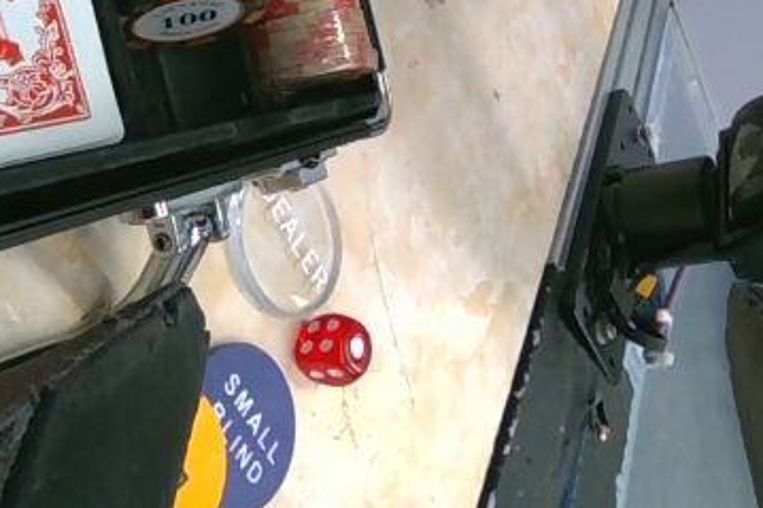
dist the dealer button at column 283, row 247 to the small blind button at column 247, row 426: 5.5 cm
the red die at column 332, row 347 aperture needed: 2.5 cm
